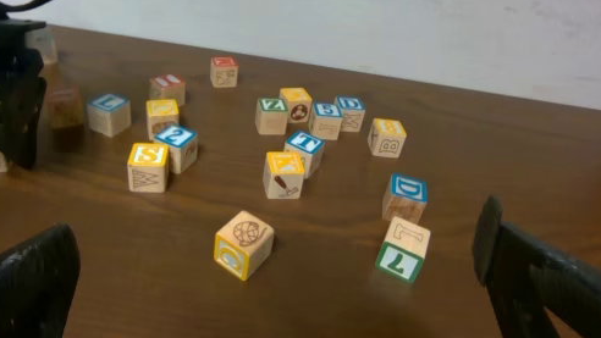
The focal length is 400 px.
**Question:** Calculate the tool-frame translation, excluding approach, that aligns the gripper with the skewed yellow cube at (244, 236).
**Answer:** 21 mm to the left / 116 mm down

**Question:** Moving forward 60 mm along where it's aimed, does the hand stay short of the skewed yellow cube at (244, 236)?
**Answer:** Yep

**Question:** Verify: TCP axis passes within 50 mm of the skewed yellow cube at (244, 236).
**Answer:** Nope

